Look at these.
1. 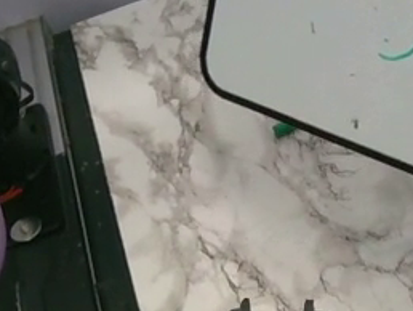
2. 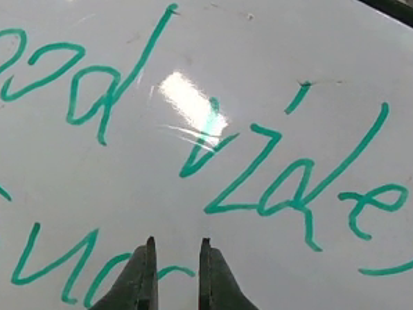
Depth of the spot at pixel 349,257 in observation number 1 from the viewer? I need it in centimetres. The depth is 49.8 cm.
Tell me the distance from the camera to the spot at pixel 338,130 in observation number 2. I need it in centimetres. About 19.5 cm from the camera.
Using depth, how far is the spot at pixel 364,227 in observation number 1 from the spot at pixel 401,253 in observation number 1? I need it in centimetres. Roughly 4.3 cm in a straight line.
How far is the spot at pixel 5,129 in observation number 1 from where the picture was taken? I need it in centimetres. It's 61.2 cm away.
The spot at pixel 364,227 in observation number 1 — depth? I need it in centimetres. About 51.6 cm from the camera.
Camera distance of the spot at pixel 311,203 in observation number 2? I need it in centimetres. Approximately 19.8 cm.
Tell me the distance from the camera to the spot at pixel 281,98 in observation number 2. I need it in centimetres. I'd estimate 19.6 cm.
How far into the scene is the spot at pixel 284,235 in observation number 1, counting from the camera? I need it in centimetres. Close to 53.4 cm.
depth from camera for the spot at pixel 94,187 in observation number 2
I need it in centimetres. The depth is 20.7 cm.
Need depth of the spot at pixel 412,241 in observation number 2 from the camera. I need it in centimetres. Estimated at 19.6 cm.
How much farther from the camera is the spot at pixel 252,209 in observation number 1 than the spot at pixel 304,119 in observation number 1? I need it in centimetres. by 16.4 cm
